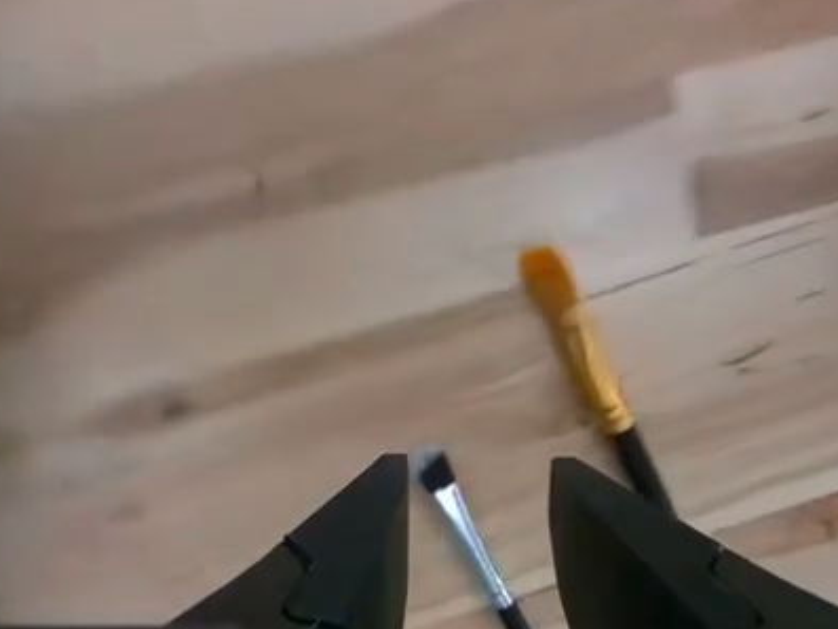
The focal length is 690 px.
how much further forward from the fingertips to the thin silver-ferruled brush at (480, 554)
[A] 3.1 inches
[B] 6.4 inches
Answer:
A
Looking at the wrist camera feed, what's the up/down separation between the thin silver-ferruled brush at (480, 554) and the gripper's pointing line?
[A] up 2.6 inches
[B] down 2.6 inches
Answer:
B
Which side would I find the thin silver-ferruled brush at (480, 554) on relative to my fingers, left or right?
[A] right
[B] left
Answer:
A
